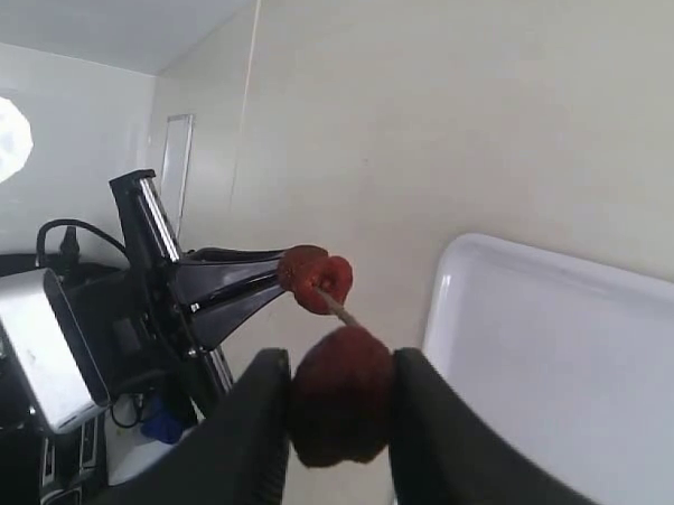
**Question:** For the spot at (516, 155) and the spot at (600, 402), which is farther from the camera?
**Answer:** the spot at (516, 155)

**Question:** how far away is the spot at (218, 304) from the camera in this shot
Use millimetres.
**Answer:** 285 millimeters

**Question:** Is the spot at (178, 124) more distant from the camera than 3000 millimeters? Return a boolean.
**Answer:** false

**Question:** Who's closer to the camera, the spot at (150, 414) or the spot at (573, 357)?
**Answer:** the spot at (573, 357)

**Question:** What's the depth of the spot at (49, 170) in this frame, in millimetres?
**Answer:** 1779 millimeters

